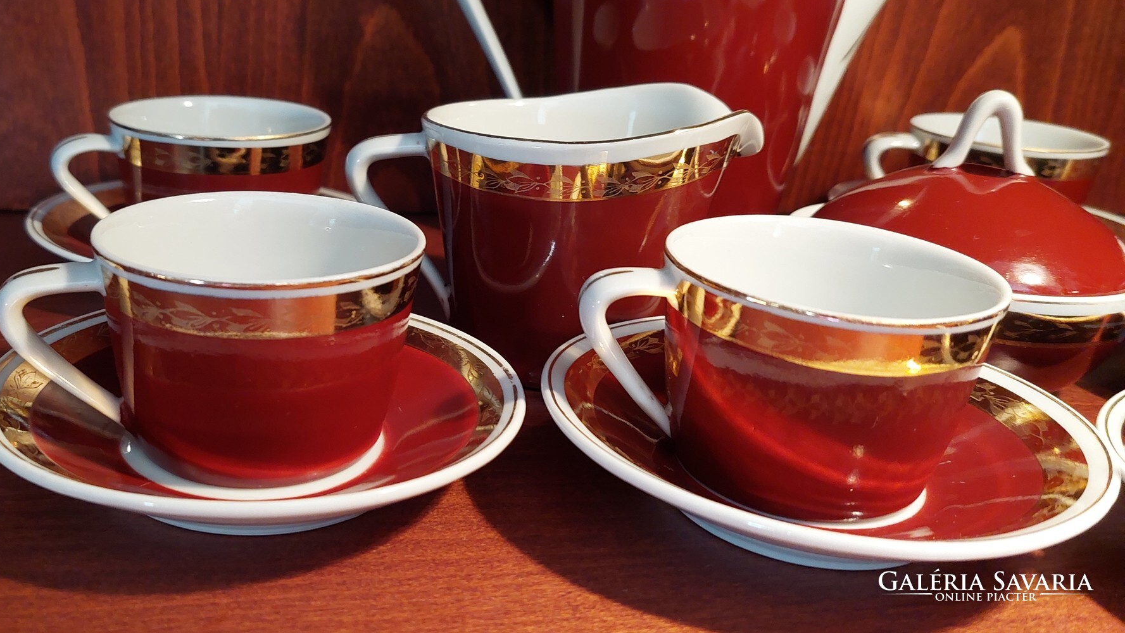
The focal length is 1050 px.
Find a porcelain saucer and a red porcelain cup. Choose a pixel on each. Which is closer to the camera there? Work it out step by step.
Porcelain saucer: pixel (412, 455), depth ≈ 22.5 cm
Red porcelain cup: pixel (806, 359), depth ≈ 19.9 cm
Compare the depths: 19.9 < 22.5
Closer to the camera: red porcelain cup
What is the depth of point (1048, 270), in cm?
26.0
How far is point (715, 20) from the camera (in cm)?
29.5
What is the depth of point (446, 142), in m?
0.261
